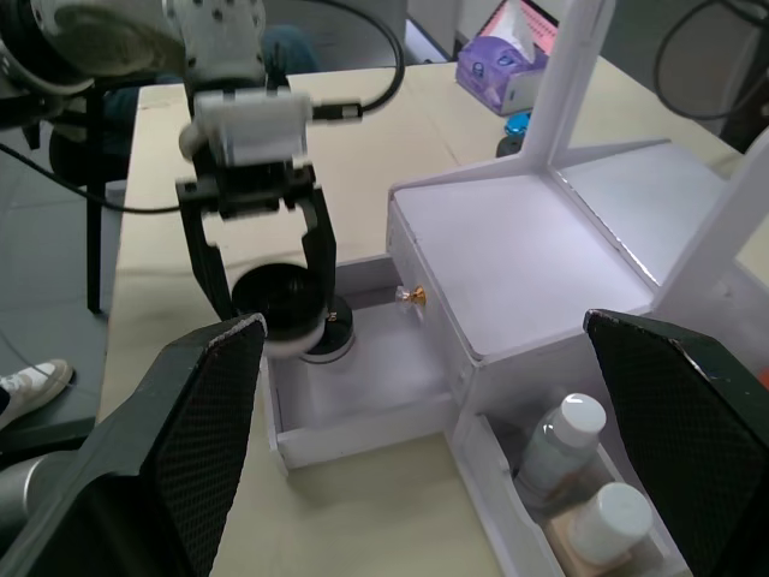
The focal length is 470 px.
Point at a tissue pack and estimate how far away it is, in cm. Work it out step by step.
Location: (495, 72)
Edges: (488, 105), (508, 42)
Span in pixels = √((508 − 488)² + (105 − 42)²) = 66 px
True span ≈ 8.9 cm
Depth = focal length × true span ÷ span in pixels = 470 × 8.9 ÷ 66 = 63.4 cm
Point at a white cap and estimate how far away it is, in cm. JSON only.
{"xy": [613, 522], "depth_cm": 20.0}
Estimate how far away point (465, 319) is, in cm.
27.0
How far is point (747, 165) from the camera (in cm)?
19.7
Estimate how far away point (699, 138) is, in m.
0.644
